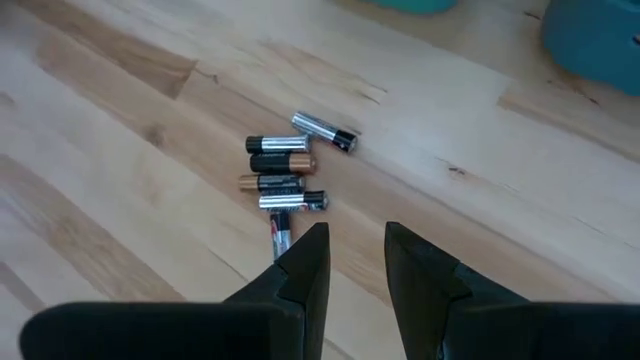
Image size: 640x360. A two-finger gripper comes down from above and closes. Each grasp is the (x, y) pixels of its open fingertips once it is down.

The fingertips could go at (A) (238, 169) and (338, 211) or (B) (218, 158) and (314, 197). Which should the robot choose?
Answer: A

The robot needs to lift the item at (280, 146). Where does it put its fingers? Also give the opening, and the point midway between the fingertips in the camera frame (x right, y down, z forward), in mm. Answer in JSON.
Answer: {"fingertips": [[240, 159], [340, 201]], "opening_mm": 88, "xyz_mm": [-28, -4, 245]}

